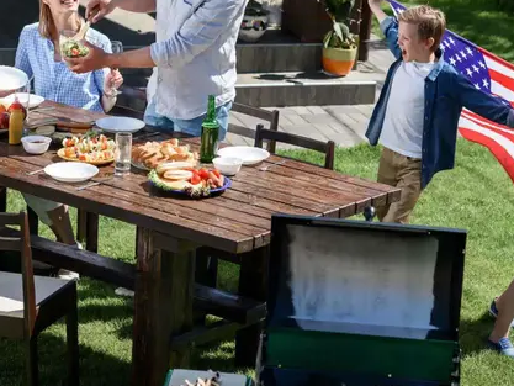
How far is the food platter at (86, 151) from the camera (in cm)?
586.7
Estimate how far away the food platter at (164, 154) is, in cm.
580.9
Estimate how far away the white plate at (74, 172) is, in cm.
564.1
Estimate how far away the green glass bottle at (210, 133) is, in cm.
578.1
